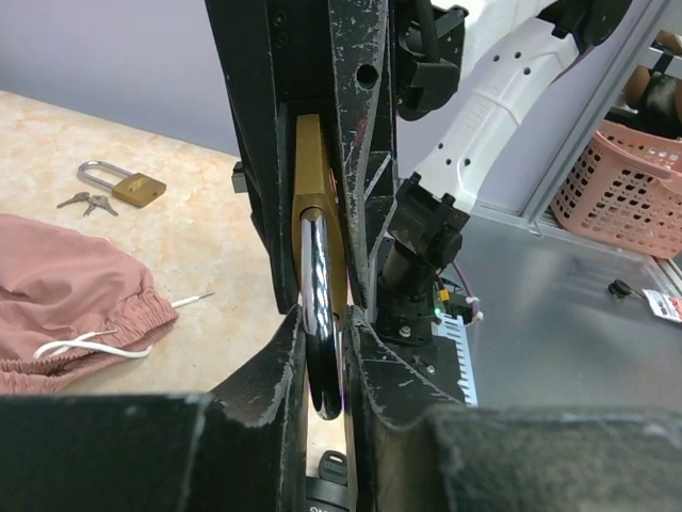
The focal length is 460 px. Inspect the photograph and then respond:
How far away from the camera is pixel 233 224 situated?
0.621 metres

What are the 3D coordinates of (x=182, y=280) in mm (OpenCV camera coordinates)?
(-180, 27, 518)

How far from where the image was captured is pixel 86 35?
0.746 meters

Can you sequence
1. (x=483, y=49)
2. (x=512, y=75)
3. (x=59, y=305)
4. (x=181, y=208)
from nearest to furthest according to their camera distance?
1. (x=483, y=49)
2. (x=59, y=305)
3. (x=512, y=75)
4. (x=181, y=208)

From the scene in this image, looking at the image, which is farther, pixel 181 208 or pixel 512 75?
pixel 181 208

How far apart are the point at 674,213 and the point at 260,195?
880 millimetres

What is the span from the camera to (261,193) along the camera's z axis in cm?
16.0

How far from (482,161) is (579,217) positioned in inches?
17.67

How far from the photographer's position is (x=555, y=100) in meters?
0.743

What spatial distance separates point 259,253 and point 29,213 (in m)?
0.277

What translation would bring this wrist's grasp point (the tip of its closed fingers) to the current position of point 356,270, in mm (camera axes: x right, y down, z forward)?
(9, -15, 2)

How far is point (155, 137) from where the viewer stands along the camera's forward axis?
747 mm

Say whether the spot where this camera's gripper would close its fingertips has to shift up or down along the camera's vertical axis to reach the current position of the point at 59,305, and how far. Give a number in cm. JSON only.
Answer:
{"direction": "down", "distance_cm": 2.4}

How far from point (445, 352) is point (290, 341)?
1.483 feet

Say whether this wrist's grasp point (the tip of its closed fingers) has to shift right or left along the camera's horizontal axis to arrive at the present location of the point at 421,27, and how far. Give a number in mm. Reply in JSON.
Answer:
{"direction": "right", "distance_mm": 55}

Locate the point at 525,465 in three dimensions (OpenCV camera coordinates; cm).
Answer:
(1.4, 1.6, 3.4)

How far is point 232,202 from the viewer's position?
0.664 metres

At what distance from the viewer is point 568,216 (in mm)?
853

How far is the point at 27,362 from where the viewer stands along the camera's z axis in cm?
33.9

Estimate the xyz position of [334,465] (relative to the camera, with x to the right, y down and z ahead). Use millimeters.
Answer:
(-6, 172, 378)

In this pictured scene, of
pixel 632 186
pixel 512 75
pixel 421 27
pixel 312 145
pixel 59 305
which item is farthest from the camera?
pixel 632 186

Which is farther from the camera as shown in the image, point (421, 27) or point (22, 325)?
point (22, 325)

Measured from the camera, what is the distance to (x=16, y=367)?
334 millimetres

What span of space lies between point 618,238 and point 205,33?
0.802 meters

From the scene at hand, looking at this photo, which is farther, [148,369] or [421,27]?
[148,369]

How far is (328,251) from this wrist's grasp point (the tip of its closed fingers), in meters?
0.026

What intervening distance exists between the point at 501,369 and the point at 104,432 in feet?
1.837
